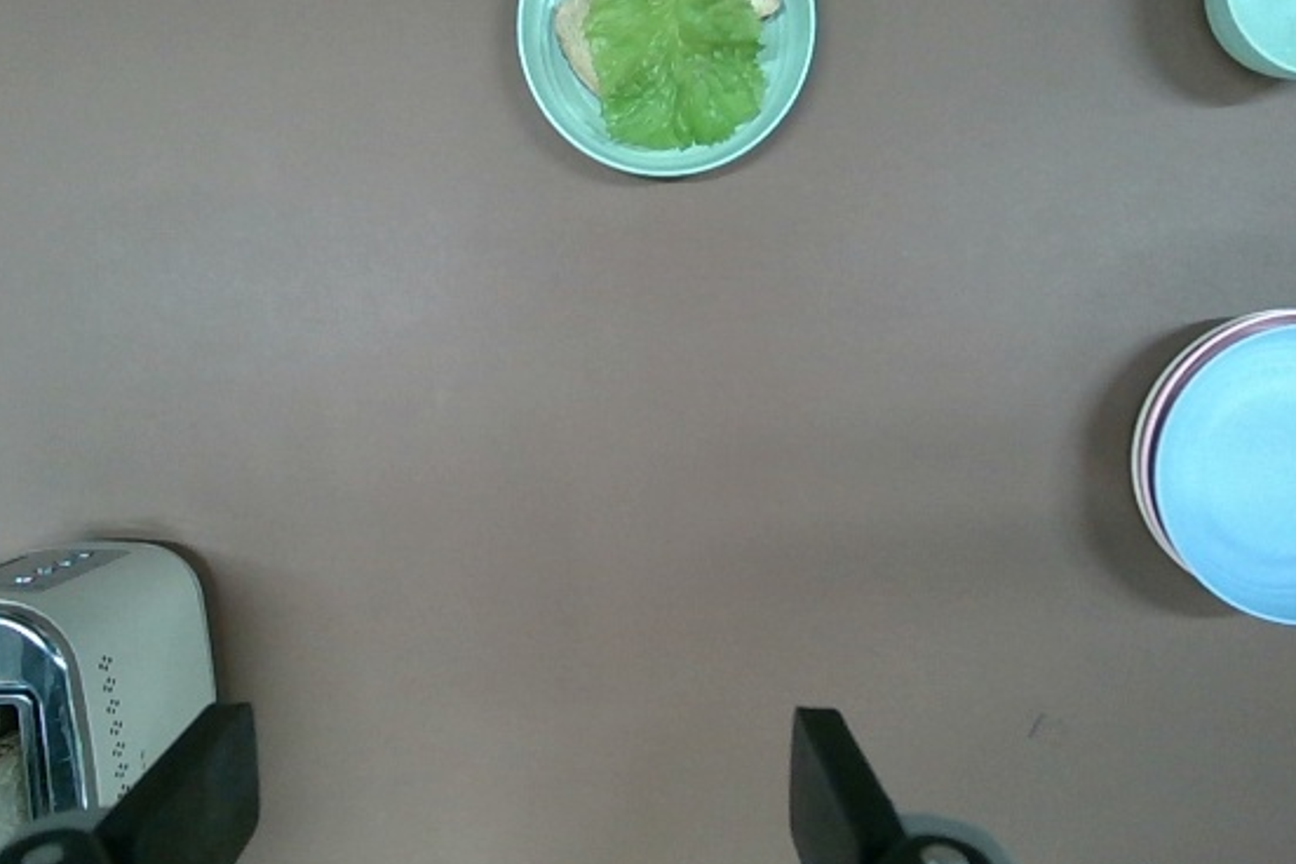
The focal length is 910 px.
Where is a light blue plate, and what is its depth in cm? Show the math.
Pixel: (1238, 477)
Edge pixels: (1239, 341), (1239, 609)
Size in the image = 609 - 341 = 268 px
Actual size ≈ 18.1 cm
Depth = focal length × actual size / size in the image = 910 × 18.1 / 268 = 61.5 cm
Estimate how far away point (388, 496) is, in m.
0.659
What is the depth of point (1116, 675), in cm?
65.1
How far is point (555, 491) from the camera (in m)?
0.654
